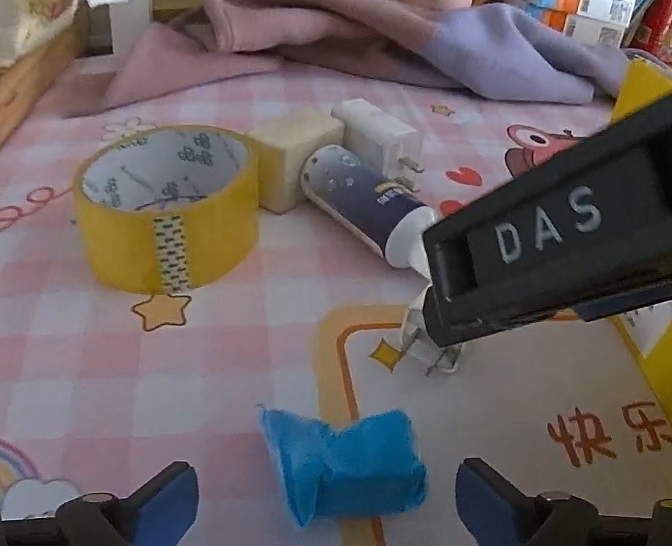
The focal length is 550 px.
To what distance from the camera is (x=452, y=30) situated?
1.383 feet

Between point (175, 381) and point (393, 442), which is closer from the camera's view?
point (393, 442)

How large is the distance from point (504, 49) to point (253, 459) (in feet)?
1.33

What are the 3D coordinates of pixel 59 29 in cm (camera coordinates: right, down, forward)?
(-22.5, -20.8, 38.1)

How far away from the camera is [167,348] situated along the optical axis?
8.34 inches

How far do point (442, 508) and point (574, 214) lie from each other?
132 mm

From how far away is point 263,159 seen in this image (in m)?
0.27

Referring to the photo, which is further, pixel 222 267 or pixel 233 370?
pixel 222 267

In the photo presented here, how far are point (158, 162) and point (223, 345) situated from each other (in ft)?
0.38

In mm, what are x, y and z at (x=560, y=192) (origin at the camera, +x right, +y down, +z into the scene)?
(31, -12, 73)

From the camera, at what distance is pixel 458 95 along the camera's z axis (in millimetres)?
461

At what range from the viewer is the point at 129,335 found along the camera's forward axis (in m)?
0.21

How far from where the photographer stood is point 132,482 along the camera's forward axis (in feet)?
0.54

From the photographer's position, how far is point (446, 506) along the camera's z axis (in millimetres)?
171

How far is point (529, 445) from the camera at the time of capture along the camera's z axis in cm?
19.2

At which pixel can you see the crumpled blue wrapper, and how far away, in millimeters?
[344,468], 153 millimeters

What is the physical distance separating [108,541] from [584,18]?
653 mm

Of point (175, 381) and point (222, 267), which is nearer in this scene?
point (175, 381)
